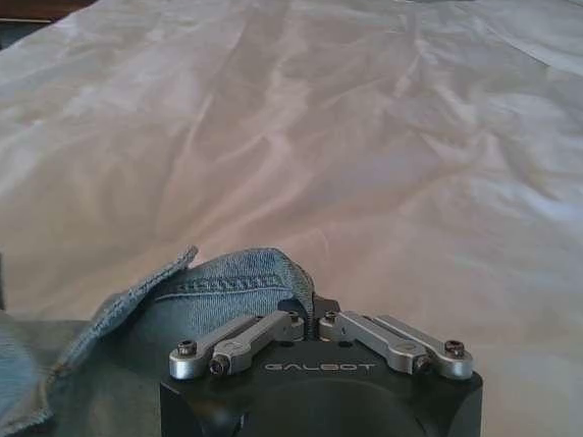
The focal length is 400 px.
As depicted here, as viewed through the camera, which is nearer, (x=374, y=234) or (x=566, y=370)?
(x=566, y=370)

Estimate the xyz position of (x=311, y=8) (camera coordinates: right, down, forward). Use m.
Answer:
(0.052, -0.553, 1.039)

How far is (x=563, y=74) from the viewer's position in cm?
67.7

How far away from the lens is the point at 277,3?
106.6 cm

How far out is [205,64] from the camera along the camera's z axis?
0.670m

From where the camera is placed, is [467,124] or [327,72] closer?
[467,124]

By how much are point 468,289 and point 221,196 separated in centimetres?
25.4

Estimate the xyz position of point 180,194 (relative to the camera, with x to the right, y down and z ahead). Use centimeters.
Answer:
(-11.8, -2.6, 42.5)

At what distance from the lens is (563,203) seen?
0.414 m

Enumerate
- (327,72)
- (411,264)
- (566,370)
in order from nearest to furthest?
(566,370) → (411,264) → (327,72)

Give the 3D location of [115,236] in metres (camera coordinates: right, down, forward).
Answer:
(-0.170, 0.018, 0.383)

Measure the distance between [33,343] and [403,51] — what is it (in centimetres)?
82.4

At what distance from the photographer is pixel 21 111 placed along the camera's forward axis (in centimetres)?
55.1

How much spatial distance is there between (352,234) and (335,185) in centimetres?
6.8

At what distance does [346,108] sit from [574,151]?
0.283 metres

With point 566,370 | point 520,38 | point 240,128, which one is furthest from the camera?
point 520,38

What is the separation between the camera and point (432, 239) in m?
0.377

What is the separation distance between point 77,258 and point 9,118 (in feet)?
1.008

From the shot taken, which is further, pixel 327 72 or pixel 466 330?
pixel 327 72

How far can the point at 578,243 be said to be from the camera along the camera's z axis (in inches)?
14.84

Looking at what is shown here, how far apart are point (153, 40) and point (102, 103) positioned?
32.9 centimetres

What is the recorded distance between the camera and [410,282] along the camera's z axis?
33.9 centimetres

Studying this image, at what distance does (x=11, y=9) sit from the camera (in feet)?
4.152
